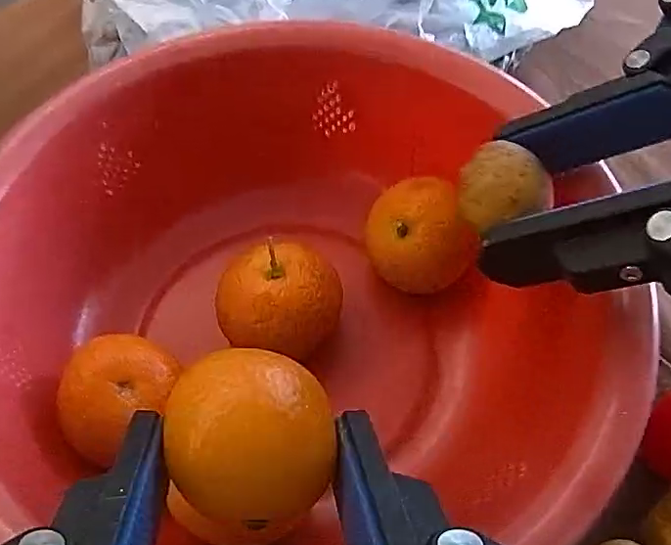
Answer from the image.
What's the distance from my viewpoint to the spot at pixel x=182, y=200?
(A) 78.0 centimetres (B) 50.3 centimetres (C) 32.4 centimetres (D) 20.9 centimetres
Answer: D
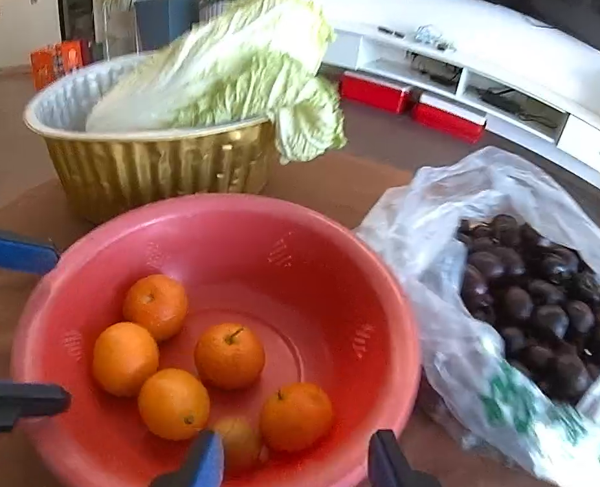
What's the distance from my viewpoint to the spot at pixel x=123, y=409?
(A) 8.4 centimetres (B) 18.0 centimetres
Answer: B
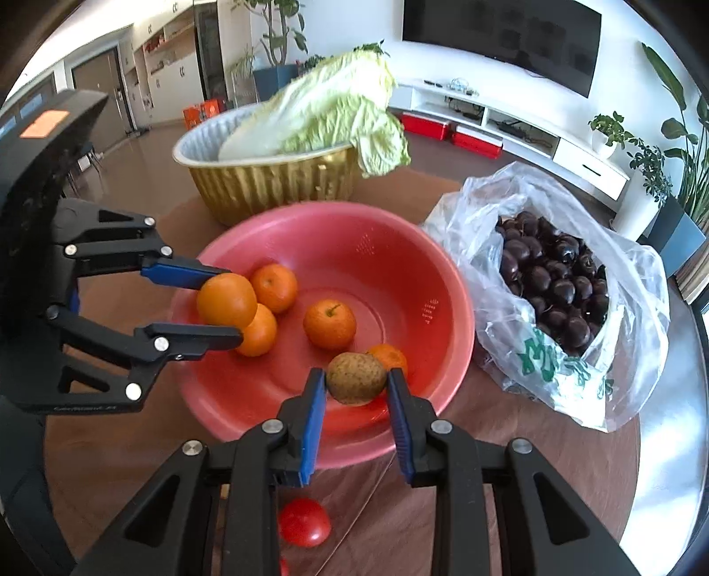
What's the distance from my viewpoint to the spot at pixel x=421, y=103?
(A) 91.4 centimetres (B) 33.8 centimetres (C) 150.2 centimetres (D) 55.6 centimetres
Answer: C
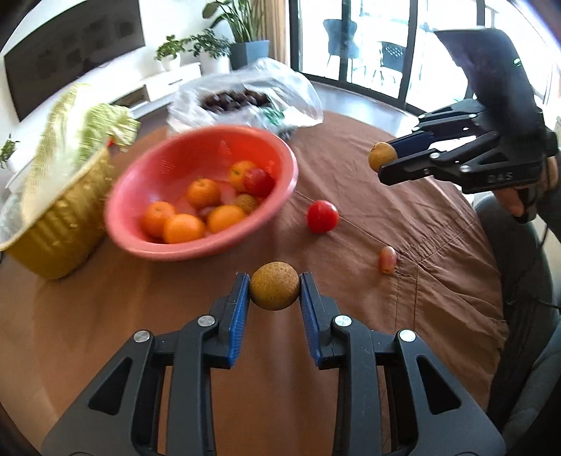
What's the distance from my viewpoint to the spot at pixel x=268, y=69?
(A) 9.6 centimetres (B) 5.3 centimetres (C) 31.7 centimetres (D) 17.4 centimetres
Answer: C
